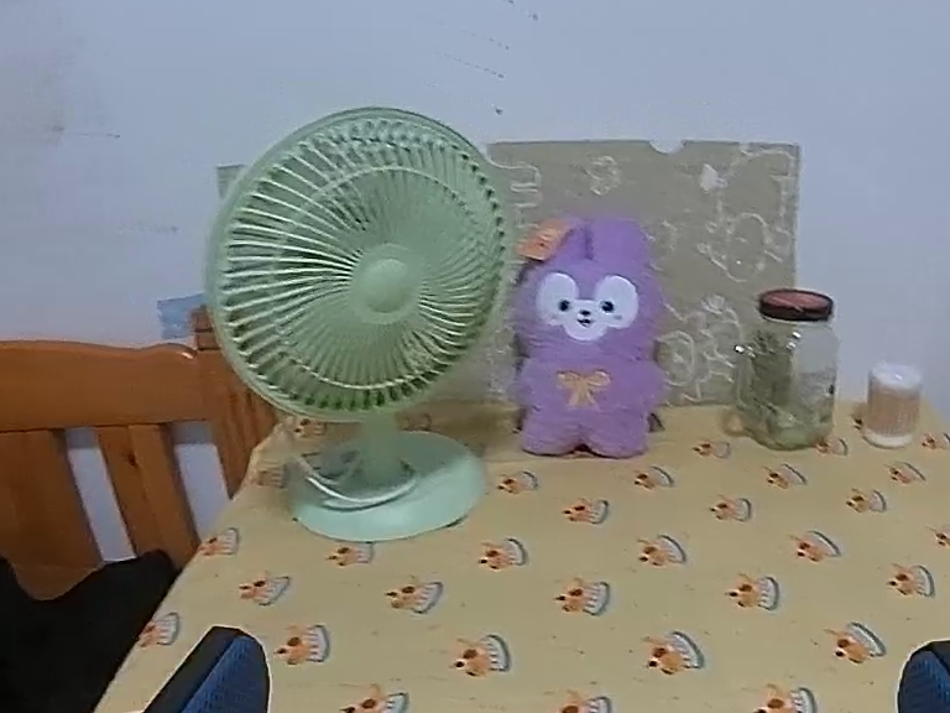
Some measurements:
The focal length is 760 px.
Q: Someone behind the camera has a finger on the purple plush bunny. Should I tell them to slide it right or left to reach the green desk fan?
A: left
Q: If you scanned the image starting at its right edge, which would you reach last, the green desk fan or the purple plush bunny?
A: the green desk fan
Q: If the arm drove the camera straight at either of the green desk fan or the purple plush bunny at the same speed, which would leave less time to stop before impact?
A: the green desk fan
